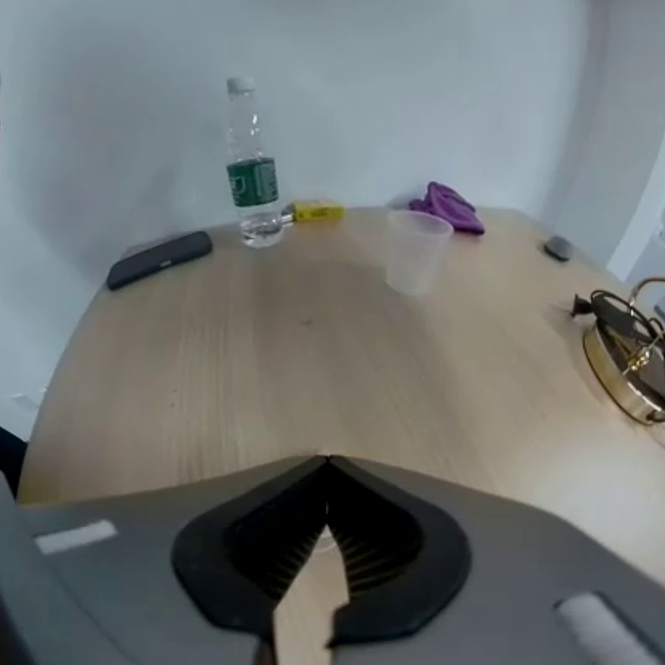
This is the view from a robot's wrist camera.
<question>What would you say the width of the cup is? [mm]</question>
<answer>Approximately 56 millimeters</answer>
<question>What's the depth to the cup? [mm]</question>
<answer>Approximately 231 millimeters</answer>
